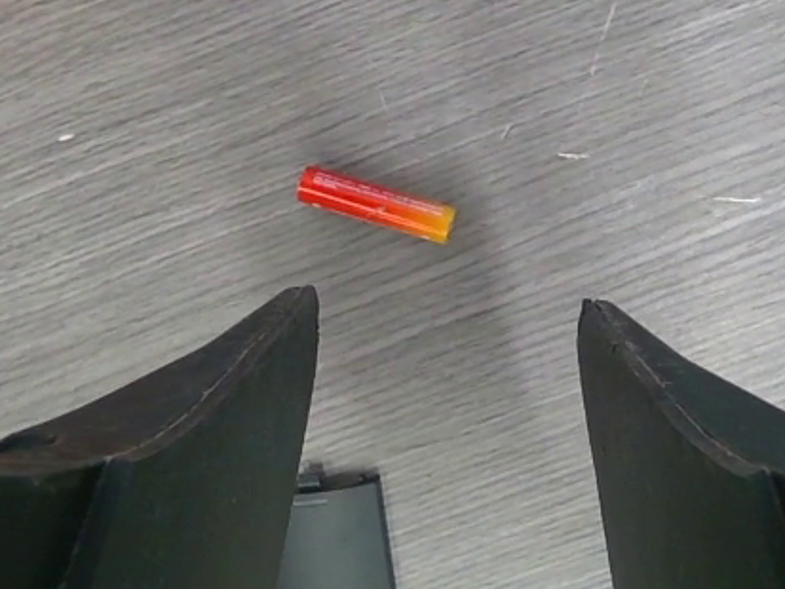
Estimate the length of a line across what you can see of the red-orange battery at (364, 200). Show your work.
True size ≈ 4.3 cm
Edges: (298, 181), (451, 226)
Apparent size = sqrt((451 - 298)^2 + (226 - 181)^2) = 159 px
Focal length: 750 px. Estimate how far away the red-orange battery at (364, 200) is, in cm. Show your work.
Distance from the camera = focal length * true size / apparent size = 750 * 4.3 / 159 = 20.3 cm
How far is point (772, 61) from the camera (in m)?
0.20
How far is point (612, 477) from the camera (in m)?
0.12
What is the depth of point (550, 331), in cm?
21.0
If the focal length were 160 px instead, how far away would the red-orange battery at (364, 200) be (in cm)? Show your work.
Distance from the camera = focal length * true size / apparent size = 160 * 4.3 / 159 = 4.3 cm
